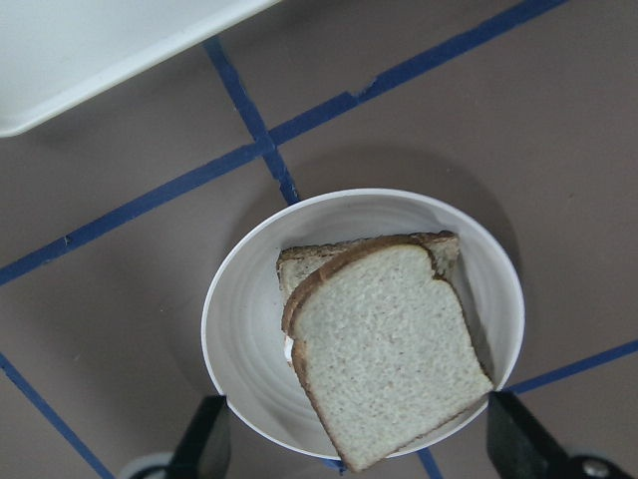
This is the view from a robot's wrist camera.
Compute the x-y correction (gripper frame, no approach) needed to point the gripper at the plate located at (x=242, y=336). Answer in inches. It's 2.6 inches to the left and 0.8 inches down.
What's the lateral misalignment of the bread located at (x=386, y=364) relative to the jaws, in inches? It comes to 1.0 inches to the right.
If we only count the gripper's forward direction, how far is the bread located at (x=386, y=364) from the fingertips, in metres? Roughly 0.111 metres ahead of the tips.
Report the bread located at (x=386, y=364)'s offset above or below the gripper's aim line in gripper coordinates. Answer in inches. Move 1.0 inches down.
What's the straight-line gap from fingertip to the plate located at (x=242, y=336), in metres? About 0.162 metres.
